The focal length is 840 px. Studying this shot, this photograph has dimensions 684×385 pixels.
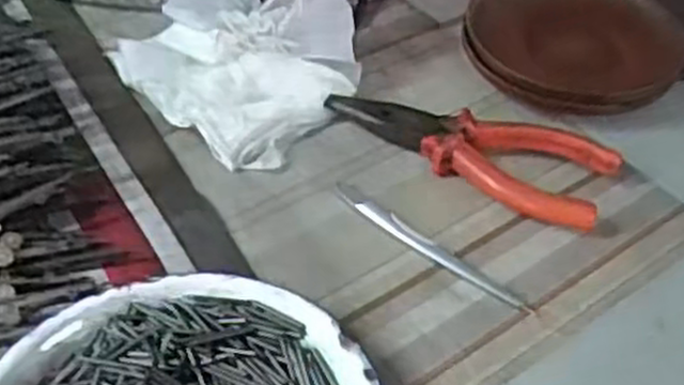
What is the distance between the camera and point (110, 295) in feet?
1.044

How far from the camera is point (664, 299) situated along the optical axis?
1.108 ft

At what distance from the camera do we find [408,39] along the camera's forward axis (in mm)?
475

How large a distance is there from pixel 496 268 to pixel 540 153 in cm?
7.8

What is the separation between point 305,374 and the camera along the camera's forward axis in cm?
29.9

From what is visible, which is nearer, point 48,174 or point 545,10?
point 48,174

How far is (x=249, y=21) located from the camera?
0.440 metres

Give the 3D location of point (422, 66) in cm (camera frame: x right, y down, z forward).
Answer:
(4.4, -6.8, 45.7)

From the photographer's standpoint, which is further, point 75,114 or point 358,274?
point 75,114

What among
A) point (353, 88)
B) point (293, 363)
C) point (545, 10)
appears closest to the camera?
point (293, 363)

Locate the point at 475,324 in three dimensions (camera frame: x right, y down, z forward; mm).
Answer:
(53, 52, 327)

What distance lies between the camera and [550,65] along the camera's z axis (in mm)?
446

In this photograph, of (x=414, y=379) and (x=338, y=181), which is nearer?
(x=414, y=379)

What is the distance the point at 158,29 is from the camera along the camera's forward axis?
0.467 meters

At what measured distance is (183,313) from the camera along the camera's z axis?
0.314m

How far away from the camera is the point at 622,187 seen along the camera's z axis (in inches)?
15.27

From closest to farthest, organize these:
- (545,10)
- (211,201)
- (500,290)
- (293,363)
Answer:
(293,363), (500,290), (211,201), (545,10)

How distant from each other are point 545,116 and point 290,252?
0.515 feet

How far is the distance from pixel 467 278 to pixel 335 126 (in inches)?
4.33

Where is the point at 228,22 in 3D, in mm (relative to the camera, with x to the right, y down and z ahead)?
(-57, -86, 442)

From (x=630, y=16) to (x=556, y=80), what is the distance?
56mm

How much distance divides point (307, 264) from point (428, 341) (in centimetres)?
6.2

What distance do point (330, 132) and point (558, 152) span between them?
0.109m
